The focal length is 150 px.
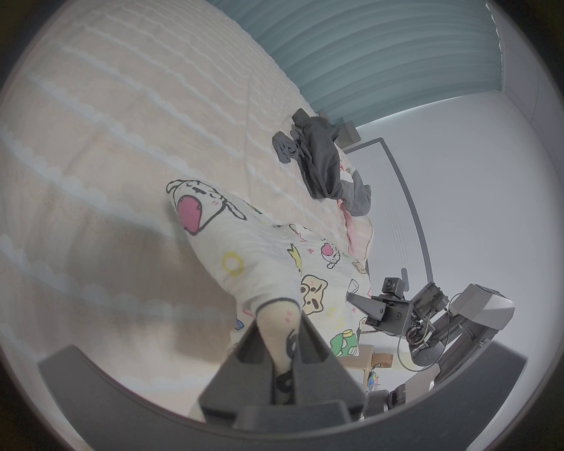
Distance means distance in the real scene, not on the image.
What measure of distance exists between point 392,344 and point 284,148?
1.353 metres

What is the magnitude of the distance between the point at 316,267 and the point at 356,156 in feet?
4.823

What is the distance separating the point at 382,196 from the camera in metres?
1.045

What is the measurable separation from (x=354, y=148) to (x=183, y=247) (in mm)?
1657

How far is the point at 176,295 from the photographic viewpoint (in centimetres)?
12.1

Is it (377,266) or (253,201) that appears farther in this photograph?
(377,266)

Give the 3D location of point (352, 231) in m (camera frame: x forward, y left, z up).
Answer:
(0.696, -0.342, -0.027)

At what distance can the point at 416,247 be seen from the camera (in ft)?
2.646

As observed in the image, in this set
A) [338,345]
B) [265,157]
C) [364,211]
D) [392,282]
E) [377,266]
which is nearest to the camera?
[338,345]

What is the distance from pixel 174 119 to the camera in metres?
0.150

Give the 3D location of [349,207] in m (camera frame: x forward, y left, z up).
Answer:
(0.699, -0.331, 0.090)

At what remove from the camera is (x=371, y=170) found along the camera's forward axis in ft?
3.787

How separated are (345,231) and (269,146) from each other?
526 mm

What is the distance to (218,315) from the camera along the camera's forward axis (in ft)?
0.489

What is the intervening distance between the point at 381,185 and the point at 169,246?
136.2 cm

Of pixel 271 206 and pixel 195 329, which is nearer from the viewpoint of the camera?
pixel 195 329

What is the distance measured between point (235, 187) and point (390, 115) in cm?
192.9

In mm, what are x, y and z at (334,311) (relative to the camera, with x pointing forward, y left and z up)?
(157, -62, -100)

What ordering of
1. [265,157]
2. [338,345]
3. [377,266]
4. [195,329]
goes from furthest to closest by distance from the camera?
[377,266] > [265,157] > [338,345] > [195,329]

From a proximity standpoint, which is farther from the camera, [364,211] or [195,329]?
[364,211]

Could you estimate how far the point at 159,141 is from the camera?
0.437 feet

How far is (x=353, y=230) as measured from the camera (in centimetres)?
70.1

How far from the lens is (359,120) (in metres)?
1.369
